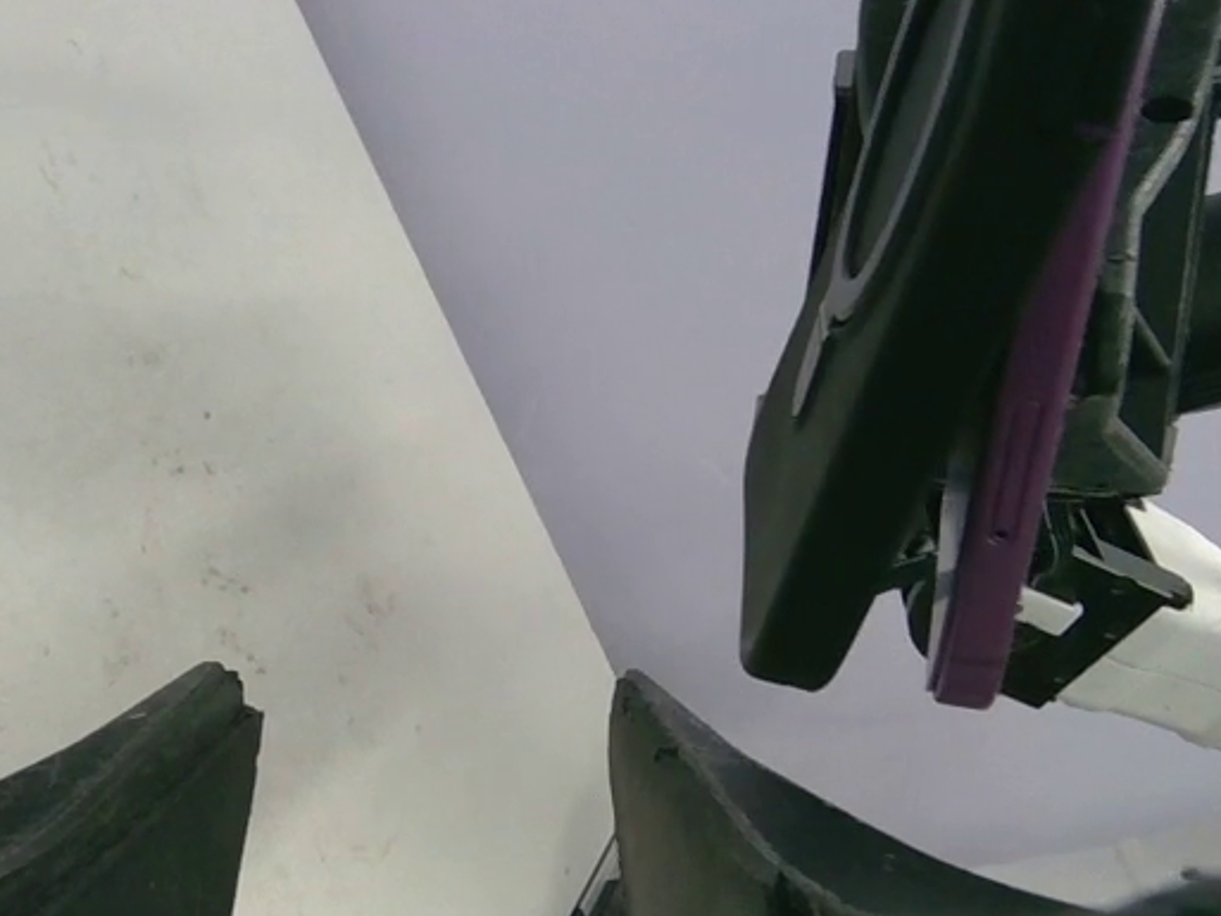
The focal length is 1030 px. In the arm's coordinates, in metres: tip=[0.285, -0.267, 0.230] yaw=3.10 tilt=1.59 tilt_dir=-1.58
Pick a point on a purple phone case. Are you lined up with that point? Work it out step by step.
Purple phone case: at (1000, 474)
Where the gripper would land if lowered straight down: (423, 686)
Error right in the image: about 0.004 m
Error up in the image: about 0.000 m
Image right, in the arm's axes = (cos(yaw), sin(yaw)) = (cos(3.10), sin(3.10)) = (-0.999, 0.042)
Image up, in the arm's axes = (-sin(yaw), cos(yaw)) = (-0.042, -0.999)
Move = error right * image right + error up * image up = 0.004 * (-0.999, 0.042) + 0.000 * (-0.042, -0.999) = (-0.004, 0.000) m
Target = tip + move = (0.285, -0.267) + (-0.004, 0.000) = (0.281, -0.267) m
Distance to move = sqrt((-0.004)^2 + 0.000^2) = 0.004 m
Lined up (within 0.02 m)? 0.004 < 0.02, so yes
